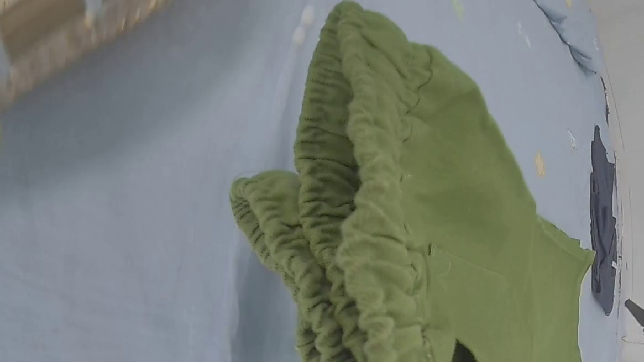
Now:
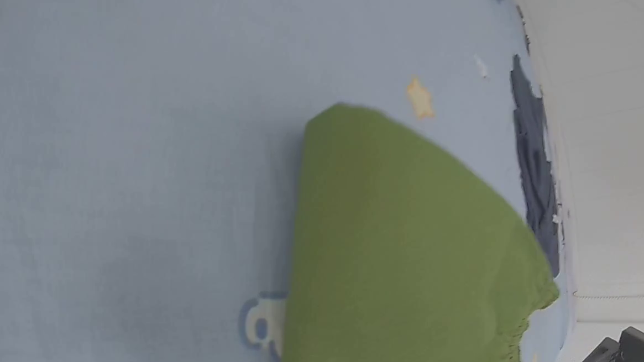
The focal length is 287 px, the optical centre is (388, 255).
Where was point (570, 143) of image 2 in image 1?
[635, 205]
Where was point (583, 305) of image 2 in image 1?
[629, 350]
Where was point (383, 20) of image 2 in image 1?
[525, 113]
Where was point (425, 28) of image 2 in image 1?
[543, 115]
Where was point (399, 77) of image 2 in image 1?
[531, 150]
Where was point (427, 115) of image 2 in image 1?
[541, 174]
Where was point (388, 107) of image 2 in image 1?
[526, 168]
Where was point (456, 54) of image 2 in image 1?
[558, 132]
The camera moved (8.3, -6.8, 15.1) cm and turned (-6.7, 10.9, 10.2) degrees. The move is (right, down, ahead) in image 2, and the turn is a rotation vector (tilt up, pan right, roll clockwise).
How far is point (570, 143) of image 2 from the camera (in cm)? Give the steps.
In image 1: (635, 205)
Lens distortion: too large to triangulate
Depth by eye ≈ 75.2 cm
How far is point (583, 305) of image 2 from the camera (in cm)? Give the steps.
In image 1: (629, 350)
Lens distortion: too large to triangulate
Depth by eye ≈ 75.9 cm
